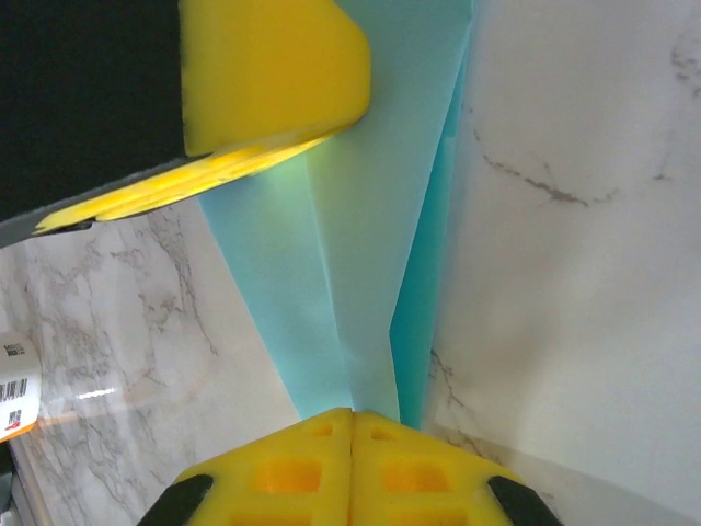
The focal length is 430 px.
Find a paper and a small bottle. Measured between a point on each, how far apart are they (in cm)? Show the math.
Paper: pixel (314, 232), depth ≈ 10.1 cm
Small bottle: pixel (20, 366), depth ≈ 24.1 cm
Difference across the image ≈ 18.9 cm
Depth difference = 24.1 - 10.1 = 14.0 cm
Straight-line distance = √(difference across the image² + depth difference²) = √(18.9² + 14.0²) = 23.5 cm
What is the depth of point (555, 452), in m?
0.072
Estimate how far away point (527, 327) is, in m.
0.074
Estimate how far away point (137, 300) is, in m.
0.166
